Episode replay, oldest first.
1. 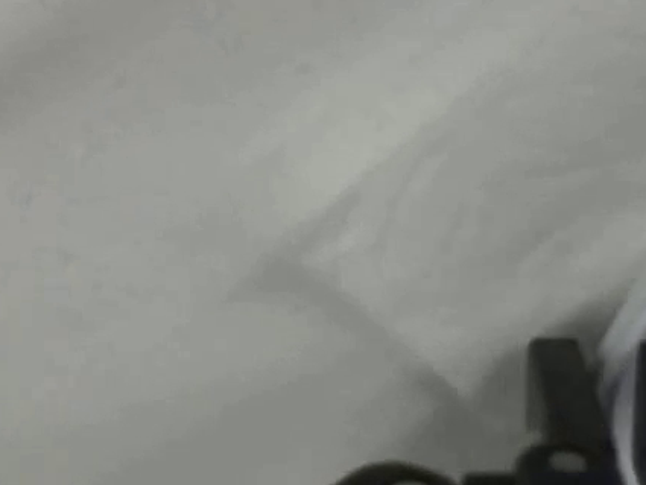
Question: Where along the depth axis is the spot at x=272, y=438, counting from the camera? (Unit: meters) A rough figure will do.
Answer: Approximately 0.18 m.

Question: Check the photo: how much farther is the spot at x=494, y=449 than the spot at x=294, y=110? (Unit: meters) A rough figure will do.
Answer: Approximately 0.03 m.

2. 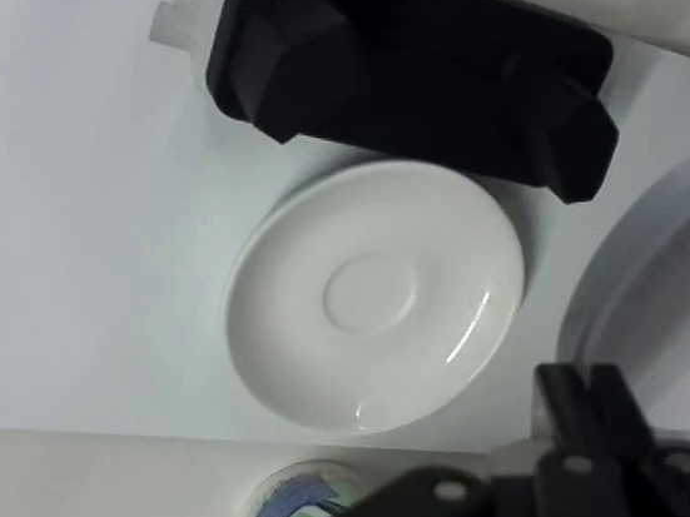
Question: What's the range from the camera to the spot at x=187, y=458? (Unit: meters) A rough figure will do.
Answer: Approximately 0.39 m.

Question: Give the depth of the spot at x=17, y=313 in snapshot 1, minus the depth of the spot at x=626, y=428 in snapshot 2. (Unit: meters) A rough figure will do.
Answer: 0.03 m.

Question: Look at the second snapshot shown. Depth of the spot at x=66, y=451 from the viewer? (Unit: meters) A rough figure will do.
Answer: Approximately 0.37 m.

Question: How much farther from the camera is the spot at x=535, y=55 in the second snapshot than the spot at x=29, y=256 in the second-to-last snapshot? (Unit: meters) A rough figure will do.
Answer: 0.16 m.

